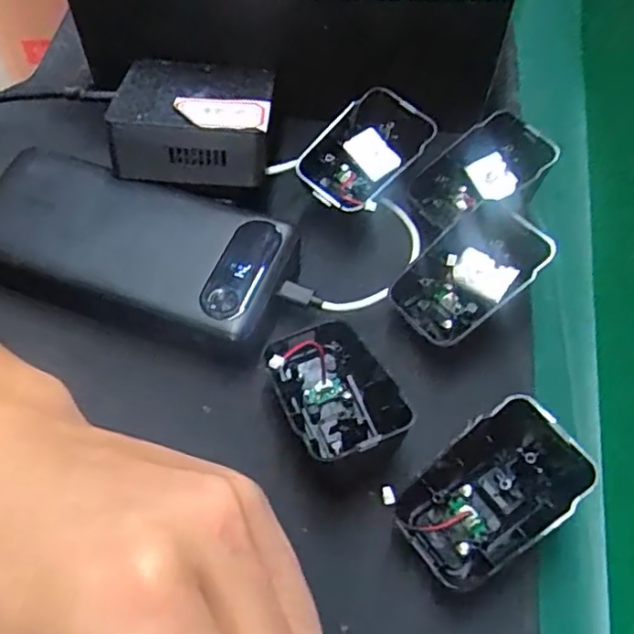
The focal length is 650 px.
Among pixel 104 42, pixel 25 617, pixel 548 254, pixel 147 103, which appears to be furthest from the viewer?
pixel 104 42

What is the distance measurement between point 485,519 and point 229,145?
201 mm

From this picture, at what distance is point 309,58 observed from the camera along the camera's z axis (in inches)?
13.73

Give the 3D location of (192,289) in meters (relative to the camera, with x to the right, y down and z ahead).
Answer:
(-0.056, -0.013, 0.292)

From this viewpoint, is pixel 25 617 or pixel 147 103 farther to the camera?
pixel 147 103

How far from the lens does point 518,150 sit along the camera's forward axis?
325mm

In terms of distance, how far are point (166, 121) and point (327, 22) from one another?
9.5cm

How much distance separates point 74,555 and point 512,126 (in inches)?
11.01

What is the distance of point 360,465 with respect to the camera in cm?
27.3

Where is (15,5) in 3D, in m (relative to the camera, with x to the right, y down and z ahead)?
(-0.451, -0.465, 0.968)

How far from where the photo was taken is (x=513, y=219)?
0.942 ft

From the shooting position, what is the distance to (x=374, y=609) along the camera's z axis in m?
0.245

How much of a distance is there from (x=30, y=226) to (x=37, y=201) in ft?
0.061

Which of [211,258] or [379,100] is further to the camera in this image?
[379,100]

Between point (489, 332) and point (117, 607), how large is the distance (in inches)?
8.77

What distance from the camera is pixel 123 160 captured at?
319 mm

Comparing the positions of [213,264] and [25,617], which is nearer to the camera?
[25,617]

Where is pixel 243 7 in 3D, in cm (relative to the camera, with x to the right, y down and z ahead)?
(-3.7, -15.6, 32.8)

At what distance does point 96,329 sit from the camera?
30.9 cm

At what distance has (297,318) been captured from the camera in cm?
30.2

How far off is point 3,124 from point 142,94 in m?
0.098

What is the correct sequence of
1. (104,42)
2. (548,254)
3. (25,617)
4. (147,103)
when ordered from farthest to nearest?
(104,42) → (147,103) → (548,254) → (25,617)

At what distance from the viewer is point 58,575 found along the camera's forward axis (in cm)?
12.7
